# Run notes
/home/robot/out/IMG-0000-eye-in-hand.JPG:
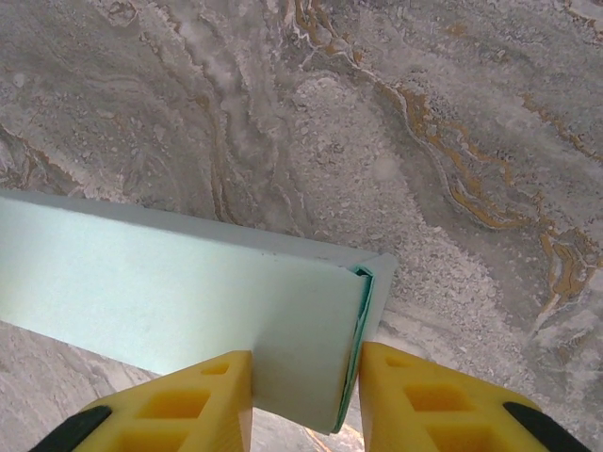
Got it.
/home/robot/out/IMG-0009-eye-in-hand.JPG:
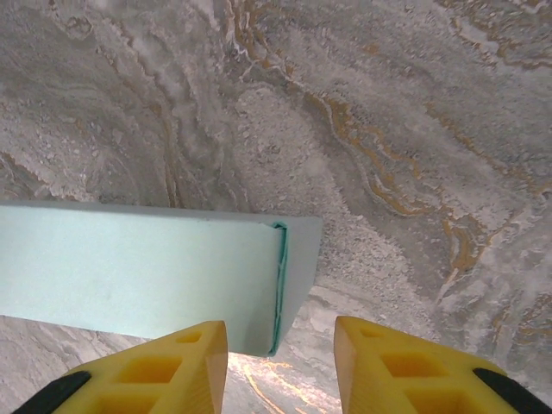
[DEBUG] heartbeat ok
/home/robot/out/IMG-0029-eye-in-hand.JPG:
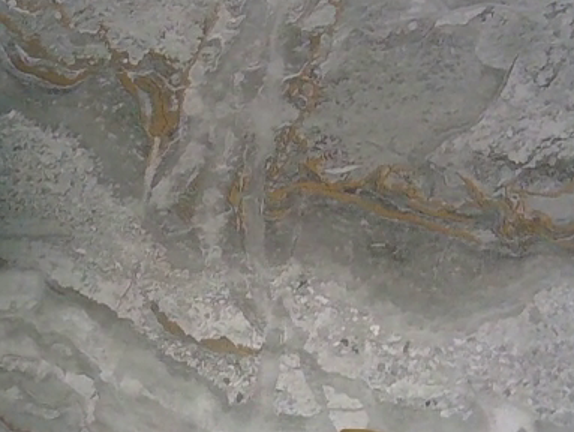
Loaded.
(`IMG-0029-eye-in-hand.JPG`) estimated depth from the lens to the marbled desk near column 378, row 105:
19cm.
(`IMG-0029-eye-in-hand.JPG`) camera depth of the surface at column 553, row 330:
18cm.
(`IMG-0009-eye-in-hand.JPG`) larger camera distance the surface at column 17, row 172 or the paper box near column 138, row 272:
The surface at column 17, row 172.
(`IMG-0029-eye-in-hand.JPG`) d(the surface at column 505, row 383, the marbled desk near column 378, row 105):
9cm.
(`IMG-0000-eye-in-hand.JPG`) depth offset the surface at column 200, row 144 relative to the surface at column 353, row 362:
13cm.
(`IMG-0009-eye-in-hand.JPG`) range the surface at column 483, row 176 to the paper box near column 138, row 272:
18cm.
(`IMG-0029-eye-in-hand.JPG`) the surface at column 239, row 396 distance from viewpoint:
19cm.
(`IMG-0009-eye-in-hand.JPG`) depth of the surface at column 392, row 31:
19cm.
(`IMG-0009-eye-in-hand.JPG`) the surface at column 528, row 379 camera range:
18cm.
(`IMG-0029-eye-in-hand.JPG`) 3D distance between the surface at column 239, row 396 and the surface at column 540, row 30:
15cm.
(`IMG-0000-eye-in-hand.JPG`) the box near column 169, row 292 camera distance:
10cm.
